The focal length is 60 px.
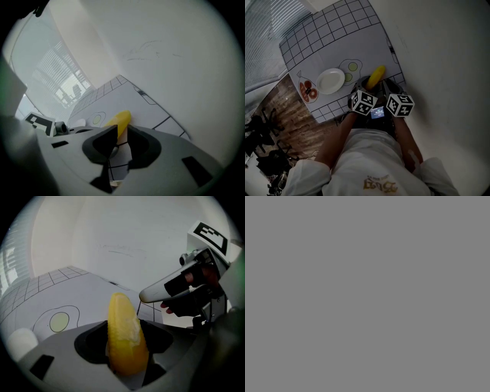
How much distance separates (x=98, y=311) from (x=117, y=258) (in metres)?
0.20

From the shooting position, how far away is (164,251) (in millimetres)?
140

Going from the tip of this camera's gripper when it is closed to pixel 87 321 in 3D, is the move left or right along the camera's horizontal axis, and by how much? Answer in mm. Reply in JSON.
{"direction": "left", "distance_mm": 77}

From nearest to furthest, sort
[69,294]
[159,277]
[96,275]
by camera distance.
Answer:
[69,294]
[159,277]
[96,275]

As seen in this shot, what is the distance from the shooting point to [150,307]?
17.5 centimetres

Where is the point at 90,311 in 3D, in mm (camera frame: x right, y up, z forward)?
(-72, -40, 115)

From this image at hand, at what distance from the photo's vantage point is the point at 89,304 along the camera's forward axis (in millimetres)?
129

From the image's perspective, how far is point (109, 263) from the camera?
22.6 centimetres

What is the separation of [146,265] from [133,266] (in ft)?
0.15

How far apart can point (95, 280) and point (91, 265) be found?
0.10 metres

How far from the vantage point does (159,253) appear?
0.15 metres

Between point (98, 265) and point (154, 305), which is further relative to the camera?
point (98, 265)

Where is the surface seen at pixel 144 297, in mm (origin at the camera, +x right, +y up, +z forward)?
(32, -6, 85)

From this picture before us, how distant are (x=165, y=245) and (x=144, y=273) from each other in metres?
0.12

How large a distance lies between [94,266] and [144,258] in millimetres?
233

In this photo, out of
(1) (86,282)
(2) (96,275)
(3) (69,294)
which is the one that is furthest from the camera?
(2) (96,275)

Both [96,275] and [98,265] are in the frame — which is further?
[96,275]

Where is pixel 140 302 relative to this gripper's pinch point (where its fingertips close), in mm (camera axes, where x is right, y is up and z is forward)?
(48, 24, 75)

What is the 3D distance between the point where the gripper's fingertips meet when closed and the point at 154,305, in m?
0.13

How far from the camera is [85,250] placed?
237mm

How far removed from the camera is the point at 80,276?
22.9 cm

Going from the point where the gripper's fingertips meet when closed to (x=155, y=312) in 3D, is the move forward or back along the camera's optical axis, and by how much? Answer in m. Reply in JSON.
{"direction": "forward", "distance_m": 0.050}

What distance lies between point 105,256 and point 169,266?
250 mm

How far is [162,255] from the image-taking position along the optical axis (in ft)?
0.48

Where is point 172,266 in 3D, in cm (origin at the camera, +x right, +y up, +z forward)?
(16.5, 9.2, 14.9)

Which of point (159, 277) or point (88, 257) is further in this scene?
point (88, 257)

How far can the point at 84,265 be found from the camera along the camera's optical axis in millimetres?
279
